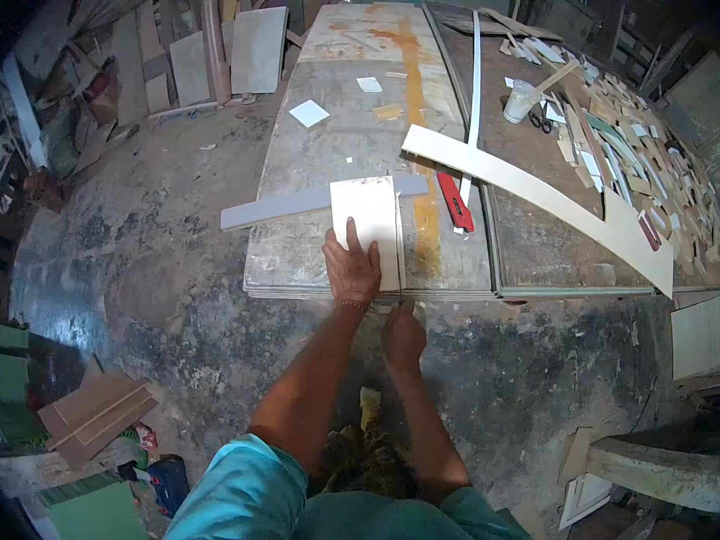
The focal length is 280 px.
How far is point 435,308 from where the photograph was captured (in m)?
1.199

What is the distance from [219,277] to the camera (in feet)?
4.177

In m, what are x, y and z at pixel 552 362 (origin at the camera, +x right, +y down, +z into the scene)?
(0.990, 0.474, 1.117)

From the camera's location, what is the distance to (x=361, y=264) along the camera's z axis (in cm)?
41.7

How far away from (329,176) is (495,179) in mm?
311

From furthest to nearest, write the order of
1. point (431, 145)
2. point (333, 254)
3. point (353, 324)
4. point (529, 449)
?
point (529, 449) → point (431, 145) → point (333, 254) → point (353, 324)

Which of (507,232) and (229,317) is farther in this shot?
(229,317)

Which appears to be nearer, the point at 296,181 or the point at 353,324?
the point at 353,324

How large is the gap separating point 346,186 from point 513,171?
324 millimetres

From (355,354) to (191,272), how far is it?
949mm

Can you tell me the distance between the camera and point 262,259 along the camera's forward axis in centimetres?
46.5

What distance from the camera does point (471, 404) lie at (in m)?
1.105

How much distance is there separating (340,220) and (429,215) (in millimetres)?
169

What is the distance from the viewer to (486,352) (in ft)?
3.805

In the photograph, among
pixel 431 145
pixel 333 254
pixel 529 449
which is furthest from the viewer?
pixel 529 449

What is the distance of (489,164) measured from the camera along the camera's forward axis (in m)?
0.454

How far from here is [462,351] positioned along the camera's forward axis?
3.829ft

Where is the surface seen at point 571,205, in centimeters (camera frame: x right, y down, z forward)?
(42.5, -13.5, 42.8)

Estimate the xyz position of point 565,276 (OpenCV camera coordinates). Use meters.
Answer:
(0.368, 0.008, 0.398)

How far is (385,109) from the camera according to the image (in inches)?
21.66

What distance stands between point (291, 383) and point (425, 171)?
445 mm

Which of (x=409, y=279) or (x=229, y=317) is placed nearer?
(x=409, y=279)

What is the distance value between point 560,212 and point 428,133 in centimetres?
30.0
